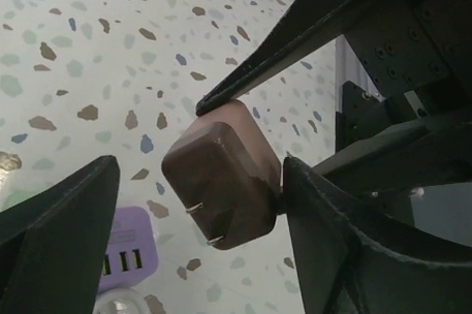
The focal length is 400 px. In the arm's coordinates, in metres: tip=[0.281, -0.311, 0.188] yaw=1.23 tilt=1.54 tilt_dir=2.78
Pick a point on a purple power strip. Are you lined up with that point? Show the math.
Purple power strip: at (130, 259)
Spot straight below the gripper: (199, 164)
Offset right in the image: about 0.027 m (as if seen from straight overhead; perspective puts the point's pixel left of the landing spot)
Offset up in the image: about 0.012 m (as if seen from straight overhead; perspective puts the point's pixel below the landing spot)
Image right, in the arm's axes = (cos(yaw), sin(yaw)) = (cos(1.23), sin(1.23)) = (0.334, 0.942)
Image up, in the arm's axes = (-sin(yaw), cos(yaw)) = (-0.942, 0.334)
Move = offset right * image right + offset up * image up = 0.027 * (0.334, 0.942) + 0.012 * (-0.942, 0.334) = (-0.002, 0.029) m
Target = tip + move = (0.281, -0.311) + (-0.002, 0.029) = (0.279, -0.282) m
Length of the move = sqrt((-0.002)^2 + 0.029^2) = 0.029 m
Lined up (within 0.02 m)? 0.029 >= 0.02, so no
